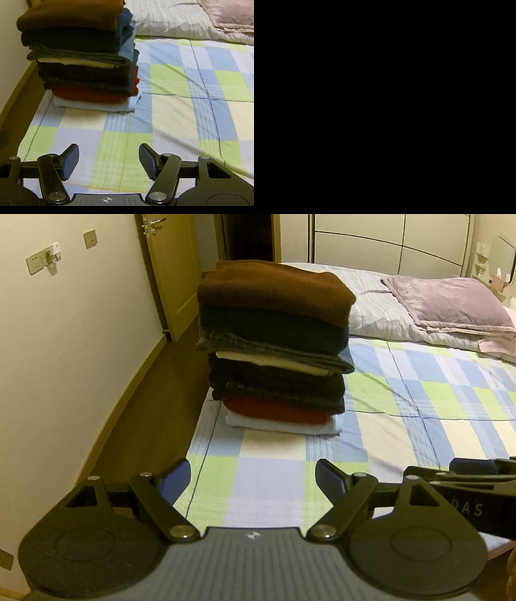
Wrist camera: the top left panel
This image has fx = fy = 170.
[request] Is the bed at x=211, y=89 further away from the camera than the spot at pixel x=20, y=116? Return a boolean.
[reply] false
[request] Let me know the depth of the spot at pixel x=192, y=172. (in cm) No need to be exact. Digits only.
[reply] 9
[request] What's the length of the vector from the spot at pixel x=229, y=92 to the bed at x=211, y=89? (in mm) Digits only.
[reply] 85
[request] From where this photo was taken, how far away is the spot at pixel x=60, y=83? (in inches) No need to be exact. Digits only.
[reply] 19
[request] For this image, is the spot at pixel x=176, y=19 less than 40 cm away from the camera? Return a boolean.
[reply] false
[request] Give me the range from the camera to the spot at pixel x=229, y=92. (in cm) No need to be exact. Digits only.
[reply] 59
